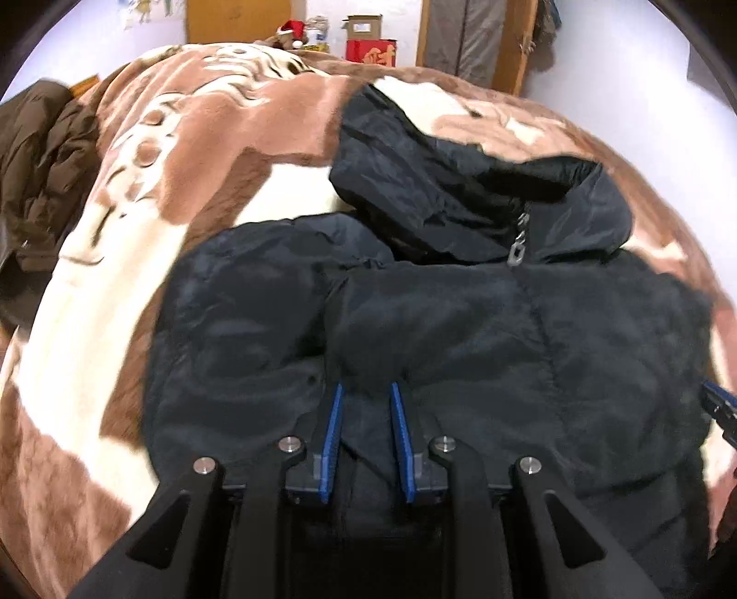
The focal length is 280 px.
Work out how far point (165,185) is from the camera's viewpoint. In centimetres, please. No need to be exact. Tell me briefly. That's 25 cm.
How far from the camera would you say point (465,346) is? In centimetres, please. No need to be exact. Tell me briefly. 12 cm or so.
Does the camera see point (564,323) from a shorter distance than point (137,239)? Yes.
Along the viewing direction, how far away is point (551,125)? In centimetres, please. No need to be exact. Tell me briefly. Roughly 56 cm.
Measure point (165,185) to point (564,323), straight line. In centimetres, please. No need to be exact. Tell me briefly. It's about 40 cm.
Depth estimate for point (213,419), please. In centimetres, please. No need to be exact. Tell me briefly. About 10 cm.
